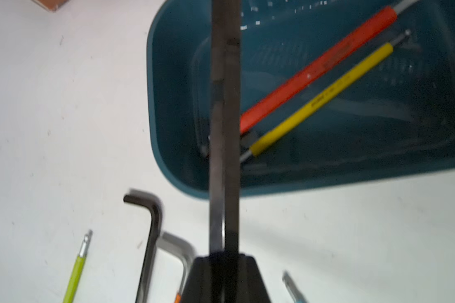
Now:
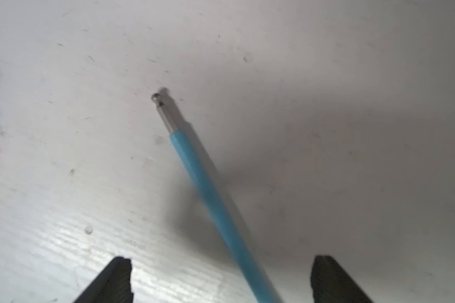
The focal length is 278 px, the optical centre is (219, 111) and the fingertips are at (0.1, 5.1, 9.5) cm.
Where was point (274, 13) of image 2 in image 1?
[345, 230]
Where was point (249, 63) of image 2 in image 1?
[334, 258]
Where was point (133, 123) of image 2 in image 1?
[272, 293]
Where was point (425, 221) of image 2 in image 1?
out of view
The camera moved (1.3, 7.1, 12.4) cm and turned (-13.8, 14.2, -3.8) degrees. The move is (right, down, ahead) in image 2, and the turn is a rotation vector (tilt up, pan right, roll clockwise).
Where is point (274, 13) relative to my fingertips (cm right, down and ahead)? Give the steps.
Same point in image 1: (345, 230)
Lens distortion: small, but non-square pixels can throw off triangulation
Estimated depth ~ 11.7 cm
Right of the camera ~ 2.3 cm
Down from the camera ~ -3.8 cm
From the fingertips = (right, down, depth) - fingertips = (2.3, -3.8, 11.7) - (0.1, 5.1, 9.5) = (2.2, -8.9, 2.2) cm
Would the fingertips close on that exact spot? no
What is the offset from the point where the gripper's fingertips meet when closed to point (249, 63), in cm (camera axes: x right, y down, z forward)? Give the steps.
Same point in image 1: (334, 258)
Lens distortion: small, but non-square pixels can throw off triangulation
Estimated depth ~ 11.7 cm
Right of the camera = (x - centre x) * depth / focal length = (249 - 219) * 11.7 / 278 = 1.3 cm
Down from the camera = (y - centre y) * depth / focal length = (63 - 111) * 11.7 / 278 = -2.0 cm
From the fingertips = (right, down, depth) - fingertips = (1.3, -2.0, 11.7) - (0.1, 5.1, 9.5) = (1.2, -7.1, 2.2) cm
Would the fingertips close on that exact spot? no
